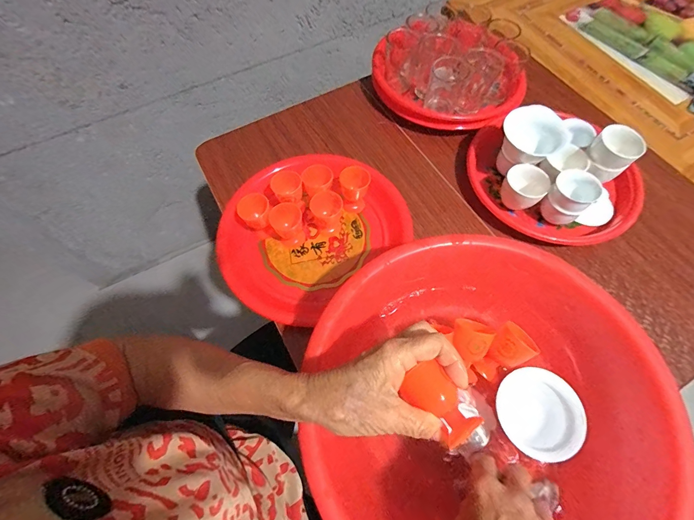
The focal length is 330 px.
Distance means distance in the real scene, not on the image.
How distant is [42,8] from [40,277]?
0.711 m

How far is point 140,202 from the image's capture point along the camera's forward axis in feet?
2.745

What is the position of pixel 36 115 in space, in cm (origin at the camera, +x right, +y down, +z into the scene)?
(-54.7, -25.4, 58.4)

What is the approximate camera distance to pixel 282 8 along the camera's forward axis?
25.31 inches

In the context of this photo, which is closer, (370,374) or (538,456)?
(370,374)

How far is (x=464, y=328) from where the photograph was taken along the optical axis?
34.8 cm

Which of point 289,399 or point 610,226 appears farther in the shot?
point 610,226

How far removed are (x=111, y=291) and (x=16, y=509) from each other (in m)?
1.042

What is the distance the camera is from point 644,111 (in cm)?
62.0

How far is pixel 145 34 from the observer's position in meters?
0.576

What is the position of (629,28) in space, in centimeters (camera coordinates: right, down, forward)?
(61.4, -50.5, 72.2)

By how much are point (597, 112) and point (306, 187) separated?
0.569 meters

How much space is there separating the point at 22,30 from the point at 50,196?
337mm

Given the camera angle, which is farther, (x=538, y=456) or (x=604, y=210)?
(x=604, y=210)

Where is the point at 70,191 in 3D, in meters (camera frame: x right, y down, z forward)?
(-0.607, -0.150, 0.729)

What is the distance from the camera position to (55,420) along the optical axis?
224mm

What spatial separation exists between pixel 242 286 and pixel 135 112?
1.612ft

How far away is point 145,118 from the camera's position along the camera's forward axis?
2.236 ft

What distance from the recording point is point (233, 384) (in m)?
0.264

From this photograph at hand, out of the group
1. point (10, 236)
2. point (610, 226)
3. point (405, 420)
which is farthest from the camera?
point (10, 236)

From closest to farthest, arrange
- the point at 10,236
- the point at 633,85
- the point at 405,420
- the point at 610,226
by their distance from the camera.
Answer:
the point at 405,420 → the point at 610,226 → the point at 633,85 → the point at 10,236

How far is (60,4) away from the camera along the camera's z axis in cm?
49.4

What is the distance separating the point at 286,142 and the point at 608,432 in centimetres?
55.9
